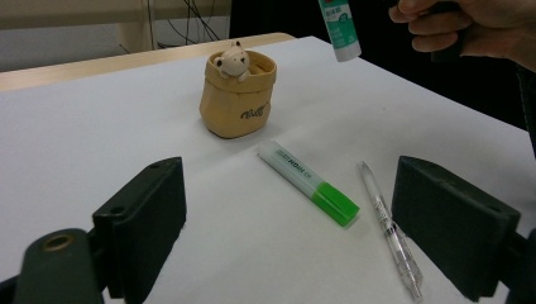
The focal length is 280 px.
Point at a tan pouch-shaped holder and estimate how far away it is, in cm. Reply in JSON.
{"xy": [235, 107], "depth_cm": 29.2}
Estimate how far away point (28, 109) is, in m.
0.30
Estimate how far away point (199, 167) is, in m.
0.28
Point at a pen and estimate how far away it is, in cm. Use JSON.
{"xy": [408, 269], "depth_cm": 21.9}
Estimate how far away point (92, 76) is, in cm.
37.6
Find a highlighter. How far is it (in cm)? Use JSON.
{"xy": [326, 196], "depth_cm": 25.6}
